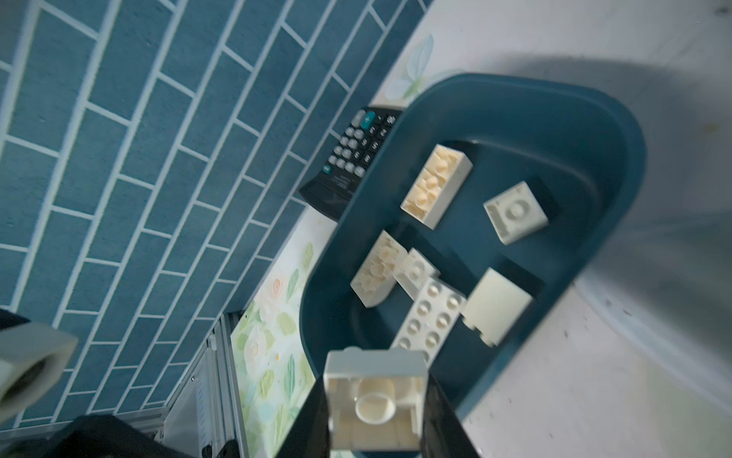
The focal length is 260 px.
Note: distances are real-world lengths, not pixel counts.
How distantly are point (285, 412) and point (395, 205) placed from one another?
269mm

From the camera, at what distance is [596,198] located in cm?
16.6

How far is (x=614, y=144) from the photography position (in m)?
0.132

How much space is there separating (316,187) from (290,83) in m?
0.133

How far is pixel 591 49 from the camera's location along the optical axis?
0.643 ft

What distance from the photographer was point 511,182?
20.4 centimetres

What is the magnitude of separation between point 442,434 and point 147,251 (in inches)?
18.13

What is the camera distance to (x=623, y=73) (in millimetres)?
178

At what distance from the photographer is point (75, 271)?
0.346 meters

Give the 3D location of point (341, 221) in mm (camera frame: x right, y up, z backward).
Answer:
(-24, 12, -233)

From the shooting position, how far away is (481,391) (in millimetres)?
129

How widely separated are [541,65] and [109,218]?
50.4 cm

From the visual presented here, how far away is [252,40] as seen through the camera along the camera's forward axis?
29.7 centimetres

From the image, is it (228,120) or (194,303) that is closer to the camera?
(228,120)

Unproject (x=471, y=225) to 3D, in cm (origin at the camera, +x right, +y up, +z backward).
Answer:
(8.7, 0.8, -21.8)

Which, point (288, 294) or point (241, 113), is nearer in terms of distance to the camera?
point (241, 113)

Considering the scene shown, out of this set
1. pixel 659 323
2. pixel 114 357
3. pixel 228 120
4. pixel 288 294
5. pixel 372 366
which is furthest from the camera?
pixel 114 357

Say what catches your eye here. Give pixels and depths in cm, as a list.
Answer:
- black calculator [353,158]: 31.3 cm
